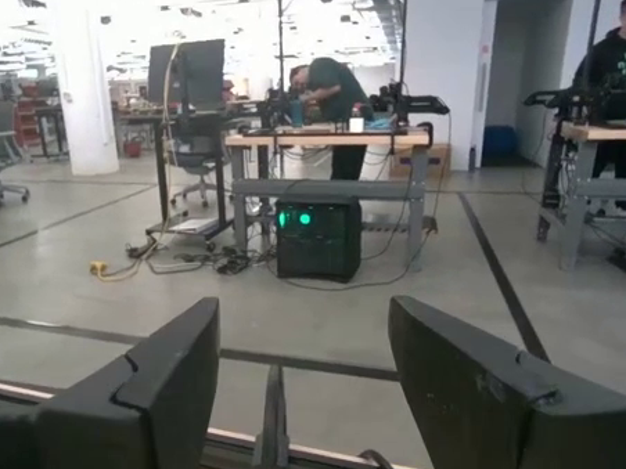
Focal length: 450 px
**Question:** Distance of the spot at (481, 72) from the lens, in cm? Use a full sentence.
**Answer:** The camera sees the spot at (481, 72) at a depth of 564.4 cm.

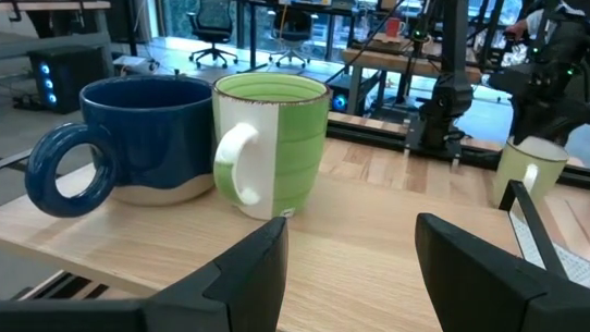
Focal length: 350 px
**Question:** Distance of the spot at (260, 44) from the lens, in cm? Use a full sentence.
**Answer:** The camera sees the spot at (260, 44) at a depth of 410.6 cm.

